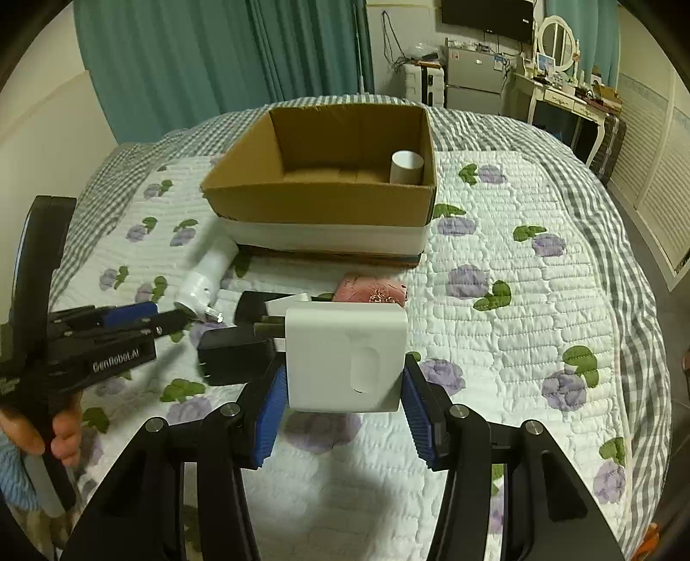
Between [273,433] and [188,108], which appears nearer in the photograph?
[273,433]

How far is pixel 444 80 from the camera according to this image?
126.7 centimetres

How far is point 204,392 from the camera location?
0.195 m

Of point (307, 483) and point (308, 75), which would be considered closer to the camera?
point (307, 483)

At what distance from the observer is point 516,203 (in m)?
0.290

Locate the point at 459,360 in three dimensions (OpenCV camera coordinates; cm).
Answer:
(9.8, 6.0, 20.8)

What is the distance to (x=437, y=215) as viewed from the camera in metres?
0.315

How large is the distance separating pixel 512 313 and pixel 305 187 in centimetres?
21.9

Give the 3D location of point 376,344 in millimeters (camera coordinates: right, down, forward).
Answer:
(13, 22, 105)

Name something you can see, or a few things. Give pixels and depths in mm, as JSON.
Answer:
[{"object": "quilt", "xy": [518, 302], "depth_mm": 219}, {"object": "white charger", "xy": [347, 360], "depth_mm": 106}]

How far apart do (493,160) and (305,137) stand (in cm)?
29.3

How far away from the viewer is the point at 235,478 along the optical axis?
0.048 m

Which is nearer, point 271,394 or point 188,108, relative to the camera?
point 271,394

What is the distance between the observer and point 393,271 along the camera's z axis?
28.2cm

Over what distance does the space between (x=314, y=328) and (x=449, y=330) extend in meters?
0.166

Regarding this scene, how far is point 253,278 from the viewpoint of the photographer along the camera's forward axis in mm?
290

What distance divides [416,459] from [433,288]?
0.170 metres

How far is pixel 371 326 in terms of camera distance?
105 millimetres
